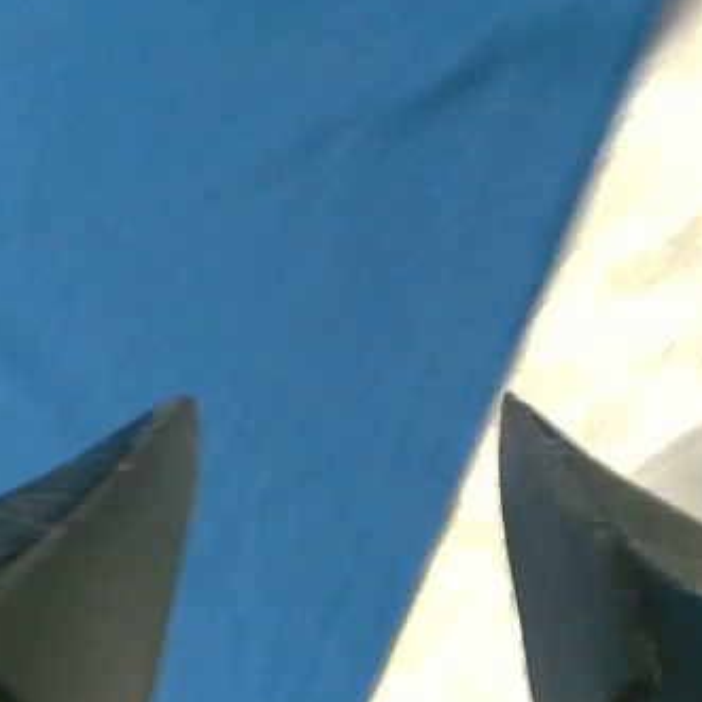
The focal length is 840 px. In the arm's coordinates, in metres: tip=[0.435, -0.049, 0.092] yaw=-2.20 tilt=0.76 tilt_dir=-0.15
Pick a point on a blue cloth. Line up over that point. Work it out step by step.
Blue cloth: at (232, 104)
Spot straight below the gripper: (481, 321)
Gap right in the image ≈ -0.075 m
Gap up in the image ≈ 0.057 m
Image right, in the arm's axes = (cos(yaw), sin(yaw)) = (cos(-2.20), sin(-2.20)) = (-0.589, -0.808)
Image up, in the arm's axes = (-sin(yaw), cos(yaw)) = (0.808, -0.589)
Move = gap right × image right + gap up × image up = -0.075 × (-0.589, -0.808) + 0.057 × (0.808, -0.589) = (0.090, 0.027) m
Target = tip + move = (0.435, -0.049) + (0.090, 0.027) = (0.525, -0.022) m
Length of the move = √(0.090² + 0.027²) = 0.094 m
Lined up already (within 0.02 m)? 0.094 ≥ 0.02, so no
